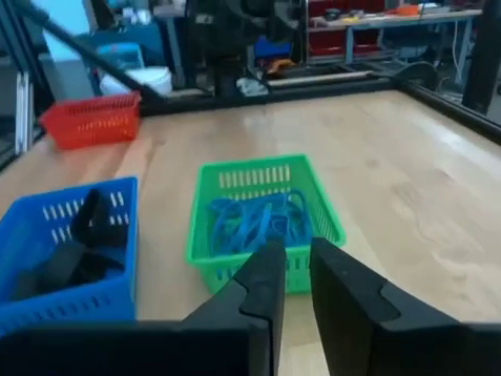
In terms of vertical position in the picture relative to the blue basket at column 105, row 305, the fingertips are further up.
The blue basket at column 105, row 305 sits 17.9cm from the gripper's fingertips.
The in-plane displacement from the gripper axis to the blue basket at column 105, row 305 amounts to 11.9cm left and 9.8cm down.
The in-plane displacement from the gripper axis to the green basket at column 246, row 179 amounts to 3.2cm left and 6.2cm down.
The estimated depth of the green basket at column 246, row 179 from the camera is 36.0cm.
